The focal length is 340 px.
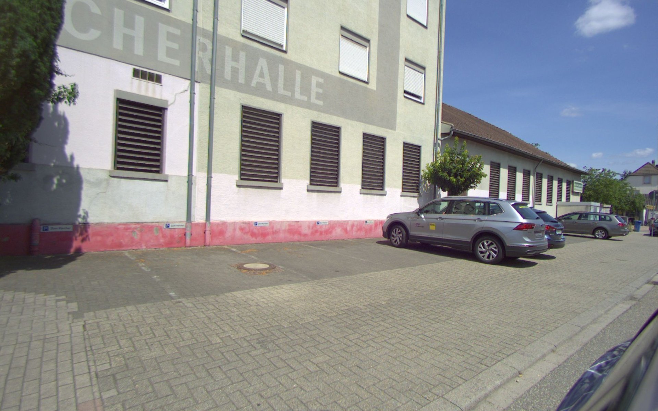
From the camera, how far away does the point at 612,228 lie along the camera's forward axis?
19.5 metres

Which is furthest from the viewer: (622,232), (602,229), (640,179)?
(640,179)

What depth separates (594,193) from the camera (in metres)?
37.3

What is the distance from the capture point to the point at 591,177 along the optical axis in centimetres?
3661

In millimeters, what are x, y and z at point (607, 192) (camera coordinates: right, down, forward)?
(30292, -936, 36425)

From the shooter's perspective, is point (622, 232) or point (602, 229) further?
point (602, 229)

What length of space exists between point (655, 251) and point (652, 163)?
2839 inches

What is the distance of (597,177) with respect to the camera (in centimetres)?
3687

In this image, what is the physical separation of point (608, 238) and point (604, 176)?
22.7m

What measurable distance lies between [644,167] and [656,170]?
73.1 inches

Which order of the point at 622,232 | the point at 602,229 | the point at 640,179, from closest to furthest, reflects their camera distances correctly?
the point at 622,232 < the point at 602,229 < the point at 640,179

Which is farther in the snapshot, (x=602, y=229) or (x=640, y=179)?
(x=640, y=179)

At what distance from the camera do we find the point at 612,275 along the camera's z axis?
26.5ft

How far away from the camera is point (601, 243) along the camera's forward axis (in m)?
16.1

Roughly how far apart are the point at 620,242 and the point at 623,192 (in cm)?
2467

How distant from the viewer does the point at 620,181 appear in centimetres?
3558

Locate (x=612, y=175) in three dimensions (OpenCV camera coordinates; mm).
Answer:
(35847, -3149, 42399)

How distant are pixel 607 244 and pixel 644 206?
114 feet

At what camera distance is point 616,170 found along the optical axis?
36.0 m

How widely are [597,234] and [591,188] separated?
66.1 feet

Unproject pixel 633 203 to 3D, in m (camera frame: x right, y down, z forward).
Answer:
(36.82, 0.20, 40.51)

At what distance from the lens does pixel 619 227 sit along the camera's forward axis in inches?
734
